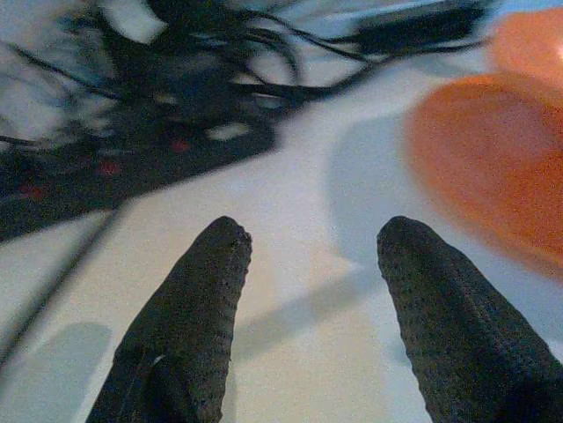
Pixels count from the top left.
Pixel 398,302 and pixel 65,303: which is further from the camera?
Pixel 65,303
I'd like to know which is nearer the camera: pixel 347,271 or pixel 47,144.
Pixel 347,271
How far does pixel 345,213 sit from pixel 20,149? [cm]
22.1 cm
